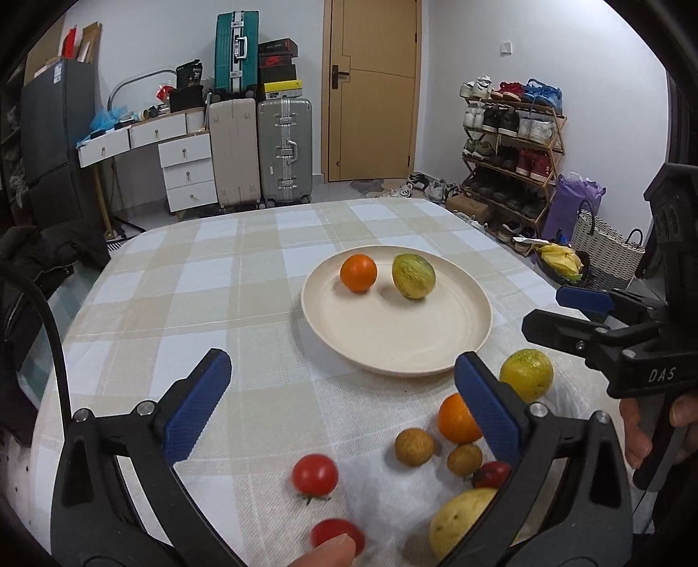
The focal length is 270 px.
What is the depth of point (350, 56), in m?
2.309
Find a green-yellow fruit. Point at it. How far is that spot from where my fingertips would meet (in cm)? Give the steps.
Where the fingertips would meet: pixel (341, 343), depth ~ 13.1 cm
Green-yellow fruit: pixel (413, 274), depth ~ 32.9 cm
Forward = object depth - fingertip depth = 32.9 - 13.1 = 19.8 cm
Right of the fingertips ~ 8.9 cm
Down from the fingertips ~ -3.4 cm
Distance = sqrt(forward**2 + right**2 + down**2) = sqrt(19.8**2 + 8.9**2 + (-3.4)**2) = 22.0 cm
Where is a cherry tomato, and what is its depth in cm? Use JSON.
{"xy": [490, 475], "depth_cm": 13.6}
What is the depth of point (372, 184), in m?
3.081
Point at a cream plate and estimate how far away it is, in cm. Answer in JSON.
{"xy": [384, 331], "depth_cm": 30.2}
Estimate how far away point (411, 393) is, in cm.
23.6
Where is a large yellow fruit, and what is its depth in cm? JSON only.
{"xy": [527, 370], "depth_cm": 19.4}
